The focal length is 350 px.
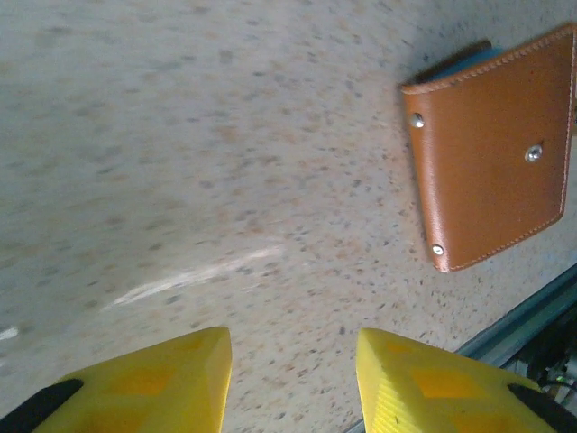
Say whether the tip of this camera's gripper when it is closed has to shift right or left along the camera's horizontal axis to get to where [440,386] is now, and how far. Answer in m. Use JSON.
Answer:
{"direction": "right", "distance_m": 0.029}

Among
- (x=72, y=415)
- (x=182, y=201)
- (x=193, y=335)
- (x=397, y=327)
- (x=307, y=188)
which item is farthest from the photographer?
(x=397, y=327)

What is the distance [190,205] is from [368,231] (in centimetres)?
8.8

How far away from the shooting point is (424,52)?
16.4cm

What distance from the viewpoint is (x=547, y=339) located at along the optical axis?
0.34 m

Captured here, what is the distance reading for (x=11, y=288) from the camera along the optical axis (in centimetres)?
9.3

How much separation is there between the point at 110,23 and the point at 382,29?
0.11 meters

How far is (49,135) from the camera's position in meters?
0.09

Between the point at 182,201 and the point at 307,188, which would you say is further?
the point at 307,188

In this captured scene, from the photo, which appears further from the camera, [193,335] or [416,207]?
[416,207]

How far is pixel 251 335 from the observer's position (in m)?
0.14

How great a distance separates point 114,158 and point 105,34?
3.3 cm

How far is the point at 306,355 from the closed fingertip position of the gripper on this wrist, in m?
0.08

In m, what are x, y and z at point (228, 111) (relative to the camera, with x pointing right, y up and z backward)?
(-0.020, 0.035, -0.117)

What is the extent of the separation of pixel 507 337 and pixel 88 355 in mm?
324

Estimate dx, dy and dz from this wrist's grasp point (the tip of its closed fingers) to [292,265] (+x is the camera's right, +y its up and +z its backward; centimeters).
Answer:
(0.0, 1.4, -5.3)

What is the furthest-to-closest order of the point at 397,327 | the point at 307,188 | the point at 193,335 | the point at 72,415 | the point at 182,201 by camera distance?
the point at 397,327 > the point at 307,188 > the point at 182,201 > the point at 193,335 > the point at 72,415

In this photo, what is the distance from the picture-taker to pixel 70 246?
9.9 centimetres

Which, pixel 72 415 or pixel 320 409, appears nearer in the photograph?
pixel 72 415

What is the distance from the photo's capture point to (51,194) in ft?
0.31

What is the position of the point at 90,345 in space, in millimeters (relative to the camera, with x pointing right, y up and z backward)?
(-61, -40, -107)

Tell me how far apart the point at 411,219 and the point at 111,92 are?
14.9cm

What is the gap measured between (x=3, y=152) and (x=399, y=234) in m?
0.16

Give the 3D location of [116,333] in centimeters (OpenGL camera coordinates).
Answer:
(-5.5, -3.7, -11.1)

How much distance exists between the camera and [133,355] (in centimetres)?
7.3

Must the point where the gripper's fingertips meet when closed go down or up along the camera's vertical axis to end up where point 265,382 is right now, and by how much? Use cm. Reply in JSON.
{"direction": "down", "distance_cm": 3.8}

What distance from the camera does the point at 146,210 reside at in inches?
4.26
